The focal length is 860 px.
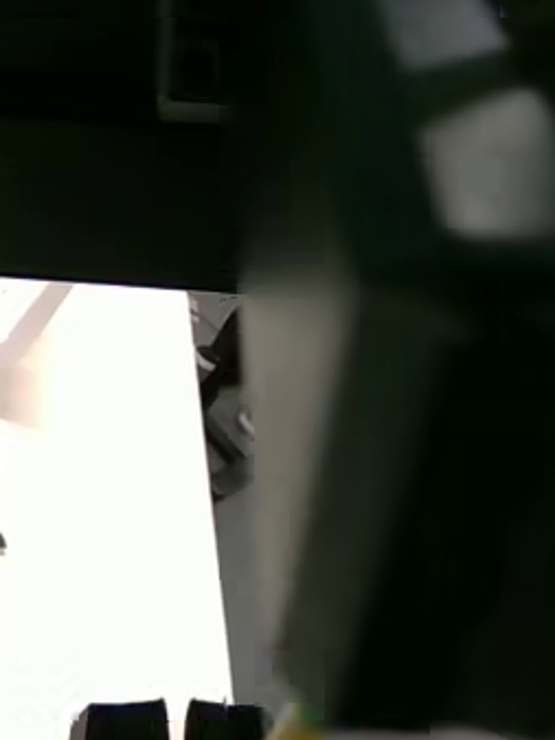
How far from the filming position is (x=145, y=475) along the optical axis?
628mm

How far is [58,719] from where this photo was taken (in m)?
0.43

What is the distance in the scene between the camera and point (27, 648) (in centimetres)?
44.5

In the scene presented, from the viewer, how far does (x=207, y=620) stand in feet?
1.84

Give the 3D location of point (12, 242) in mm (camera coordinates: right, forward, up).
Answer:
(-31, 98, 15)

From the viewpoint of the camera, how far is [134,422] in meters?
0.67

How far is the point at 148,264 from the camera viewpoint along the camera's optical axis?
101 mm

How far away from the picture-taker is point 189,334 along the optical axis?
2.773ft

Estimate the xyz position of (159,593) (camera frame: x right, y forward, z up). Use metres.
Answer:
(-0.075, 0.547, -0.140)

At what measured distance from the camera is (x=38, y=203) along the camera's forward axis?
0.09 m

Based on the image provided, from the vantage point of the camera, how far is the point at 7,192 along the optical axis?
3.66 inches

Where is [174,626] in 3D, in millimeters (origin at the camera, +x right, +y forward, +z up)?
(-64, 535, -156)
